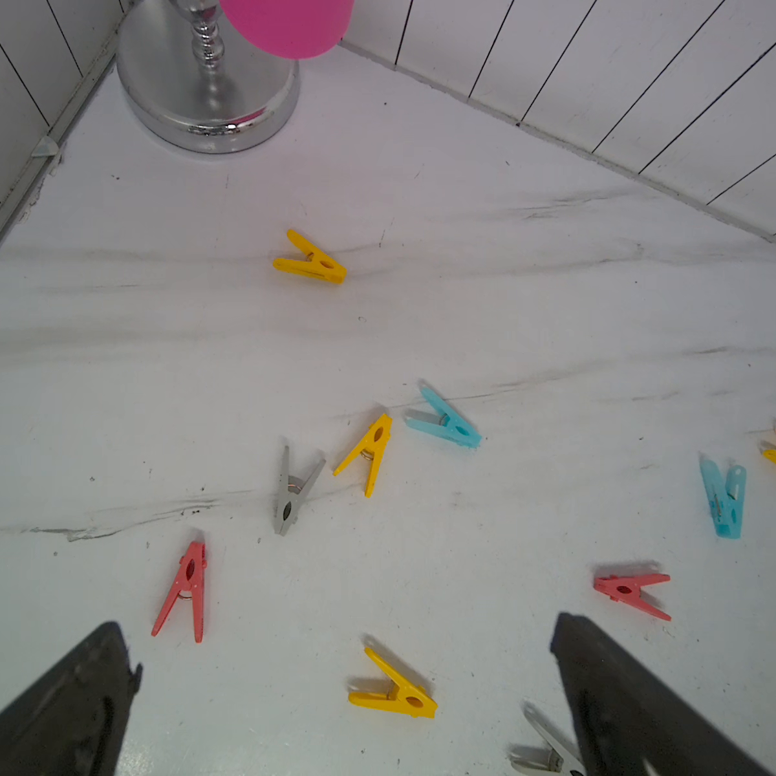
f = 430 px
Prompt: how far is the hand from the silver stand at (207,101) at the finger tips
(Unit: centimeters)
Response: ~38.4 cm.

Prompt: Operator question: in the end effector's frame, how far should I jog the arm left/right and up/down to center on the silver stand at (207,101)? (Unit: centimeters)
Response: Left 9.7 cm / up 12.4 cm.

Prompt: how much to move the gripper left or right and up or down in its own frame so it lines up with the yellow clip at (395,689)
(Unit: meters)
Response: Right 0.044 m / down 0.203 m.

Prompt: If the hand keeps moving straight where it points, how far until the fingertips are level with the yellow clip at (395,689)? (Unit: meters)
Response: ~0.107 m.

